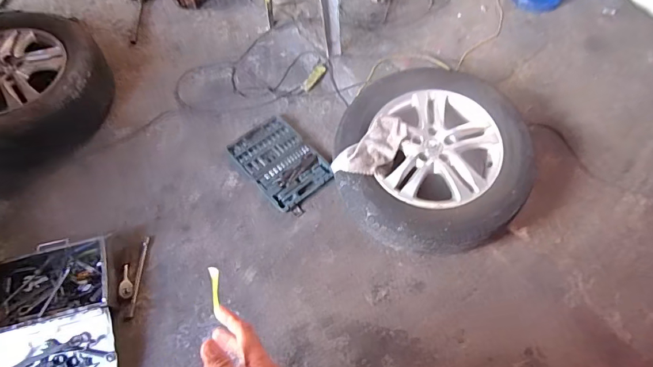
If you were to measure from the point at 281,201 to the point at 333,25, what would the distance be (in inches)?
32.44

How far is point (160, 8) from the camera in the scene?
2.03 m

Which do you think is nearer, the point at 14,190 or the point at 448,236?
the point at 448,236

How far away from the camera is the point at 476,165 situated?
1.34 metres

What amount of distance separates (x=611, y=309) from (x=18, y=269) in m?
1.99

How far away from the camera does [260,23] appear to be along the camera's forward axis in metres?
1.97

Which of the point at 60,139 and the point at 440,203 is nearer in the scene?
the point at 440,203

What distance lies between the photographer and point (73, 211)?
1468 mm

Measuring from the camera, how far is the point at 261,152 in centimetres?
161.3

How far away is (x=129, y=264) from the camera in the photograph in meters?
1.37

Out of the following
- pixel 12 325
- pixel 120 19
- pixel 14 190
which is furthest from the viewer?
pixel 120 19

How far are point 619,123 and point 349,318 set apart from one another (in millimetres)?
1440

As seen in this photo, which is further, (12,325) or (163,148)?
(163,148)

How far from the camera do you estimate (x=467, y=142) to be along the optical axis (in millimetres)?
1375

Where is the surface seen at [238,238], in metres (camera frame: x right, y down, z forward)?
(-0.330, 0.206, 1.458)

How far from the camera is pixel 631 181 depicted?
5.145ft

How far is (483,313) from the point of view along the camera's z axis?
1355 millimetres

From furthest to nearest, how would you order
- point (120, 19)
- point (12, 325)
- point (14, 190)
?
point (120, 19), point (14, 190), point (12, 325)

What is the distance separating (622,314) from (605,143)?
725 millimetres

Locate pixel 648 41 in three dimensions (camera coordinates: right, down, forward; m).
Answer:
(1.539, -0.679, 1.865)

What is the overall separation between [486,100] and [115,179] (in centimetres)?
146.1

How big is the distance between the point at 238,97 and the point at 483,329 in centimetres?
136.8

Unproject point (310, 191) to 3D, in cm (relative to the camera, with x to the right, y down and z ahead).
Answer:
(-6.5, 3.3, 154.2)
